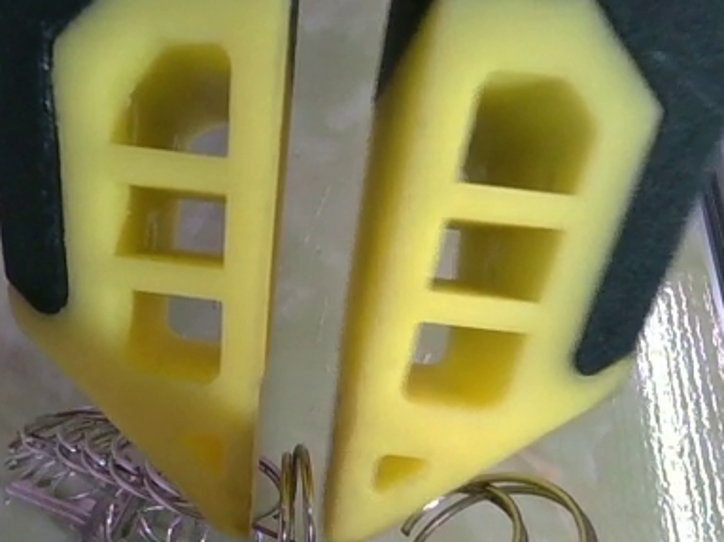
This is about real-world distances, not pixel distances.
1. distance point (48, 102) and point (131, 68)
0.8 centimeters
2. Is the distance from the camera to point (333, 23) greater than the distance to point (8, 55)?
yes
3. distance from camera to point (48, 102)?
6.4 centimeters
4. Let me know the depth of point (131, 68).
6.4 centimeters
